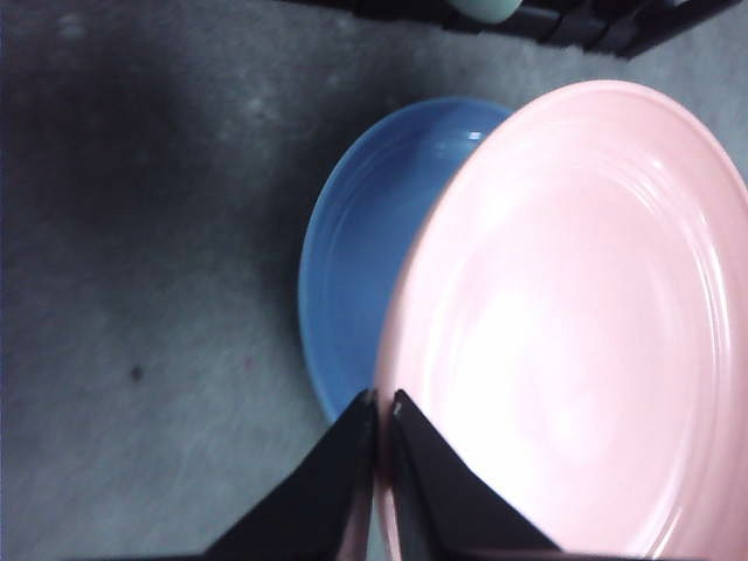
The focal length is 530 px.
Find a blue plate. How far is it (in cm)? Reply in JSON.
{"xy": [382, 186], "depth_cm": 26.0}
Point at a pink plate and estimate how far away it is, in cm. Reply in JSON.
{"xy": [567, 327], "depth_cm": 16.7}
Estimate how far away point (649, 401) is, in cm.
19.8
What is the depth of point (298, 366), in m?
0.242
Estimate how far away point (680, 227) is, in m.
0.204
